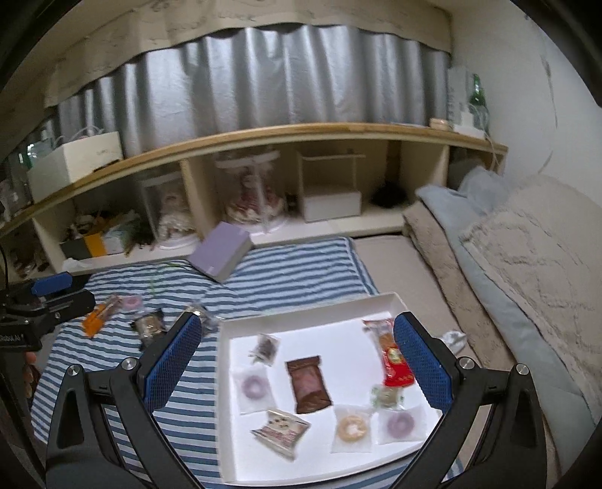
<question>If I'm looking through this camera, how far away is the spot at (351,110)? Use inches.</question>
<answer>26.4 inches</answer>
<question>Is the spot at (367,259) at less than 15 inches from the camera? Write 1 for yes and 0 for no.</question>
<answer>0</answer>
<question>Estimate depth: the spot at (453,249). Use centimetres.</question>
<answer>40.3 centimetres</answer>
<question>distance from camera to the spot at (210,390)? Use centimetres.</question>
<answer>29.1 centimetres</answer>
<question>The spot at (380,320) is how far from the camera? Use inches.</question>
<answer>14.3 inches</answer>
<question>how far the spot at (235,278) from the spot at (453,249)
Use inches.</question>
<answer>18.5 inches</answer>
